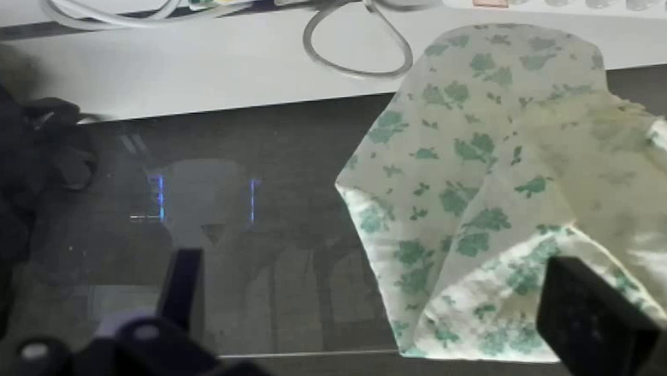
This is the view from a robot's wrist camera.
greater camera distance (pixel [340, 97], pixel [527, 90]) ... pixel [340, 97]
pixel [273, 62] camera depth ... 71.4 centimeters
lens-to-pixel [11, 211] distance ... 70.9 centimeters
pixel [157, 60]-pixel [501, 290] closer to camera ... pixel [501, 290]
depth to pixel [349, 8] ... 64.4 centimeters
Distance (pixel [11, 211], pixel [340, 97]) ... 42.2 centimeters
